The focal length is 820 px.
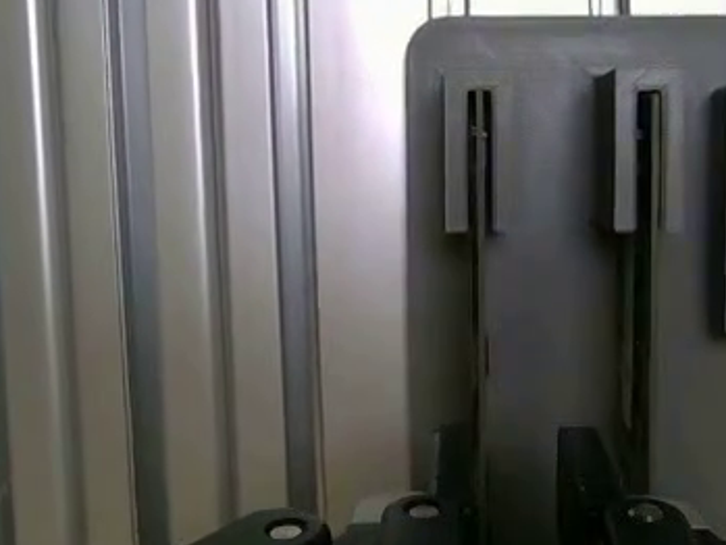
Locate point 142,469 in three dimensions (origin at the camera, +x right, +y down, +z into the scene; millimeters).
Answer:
(-56, 50, 220)

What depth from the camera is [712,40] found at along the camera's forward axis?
0.607 feet

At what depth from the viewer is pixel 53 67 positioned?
21.2cm

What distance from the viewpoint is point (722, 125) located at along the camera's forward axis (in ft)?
0.591

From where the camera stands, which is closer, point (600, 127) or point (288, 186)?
point (600, 127)

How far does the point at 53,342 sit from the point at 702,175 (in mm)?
167

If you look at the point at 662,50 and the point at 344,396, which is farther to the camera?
the point at 344,396

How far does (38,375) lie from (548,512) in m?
0.133

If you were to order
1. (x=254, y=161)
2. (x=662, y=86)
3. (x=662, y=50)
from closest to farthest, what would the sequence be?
(x=662, y=86) → (x=662, y=50) → (x=254, y=161)

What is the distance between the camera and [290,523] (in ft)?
0.352

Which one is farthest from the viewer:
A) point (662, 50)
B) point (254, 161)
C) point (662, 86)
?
point (254, 161)

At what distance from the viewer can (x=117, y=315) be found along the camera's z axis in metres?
0.216

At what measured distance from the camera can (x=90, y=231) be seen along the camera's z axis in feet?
0.704

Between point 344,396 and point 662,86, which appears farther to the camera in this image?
point 344,396

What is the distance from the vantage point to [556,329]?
19.6 cm

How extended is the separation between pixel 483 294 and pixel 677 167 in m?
0.053

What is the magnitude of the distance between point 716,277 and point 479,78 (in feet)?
0.248

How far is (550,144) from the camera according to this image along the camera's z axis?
192mm

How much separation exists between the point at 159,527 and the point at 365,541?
0.128 m

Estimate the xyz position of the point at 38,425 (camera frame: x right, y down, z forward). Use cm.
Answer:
(-8.2, 3.9, 22.1)

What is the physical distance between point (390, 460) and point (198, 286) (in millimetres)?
65

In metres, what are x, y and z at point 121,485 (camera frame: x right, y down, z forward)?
(-0.061, 0.054, 0.220)

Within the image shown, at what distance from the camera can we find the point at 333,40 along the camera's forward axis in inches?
7.94
